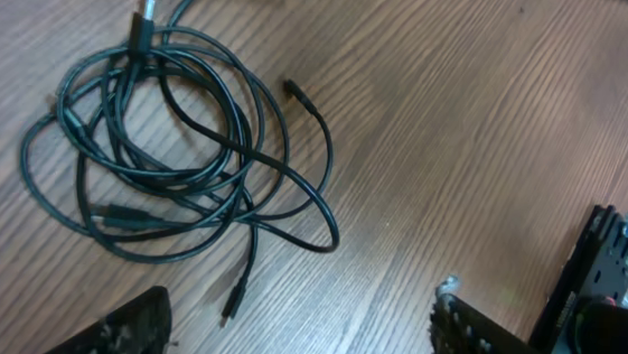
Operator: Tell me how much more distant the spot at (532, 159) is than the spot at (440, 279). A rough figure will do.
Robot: Roughly 6 cm farther from the camera.
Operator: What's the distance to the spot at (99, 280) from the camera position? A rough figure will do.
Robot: It's 24 cm away.
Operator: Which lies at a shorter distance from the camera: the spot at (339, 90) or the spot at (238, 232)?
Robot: That's the spot at (238, 232).
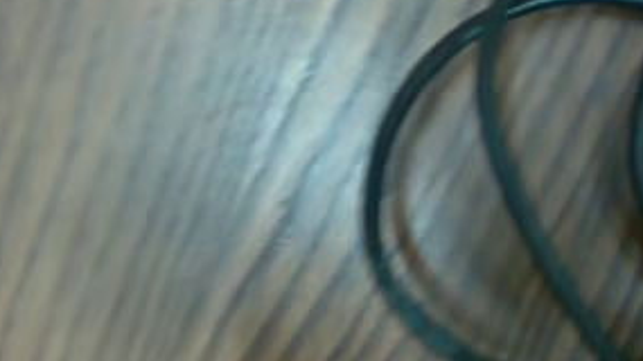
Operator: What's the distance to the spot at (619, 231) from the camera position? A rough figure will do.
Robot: It's 17 cm away.
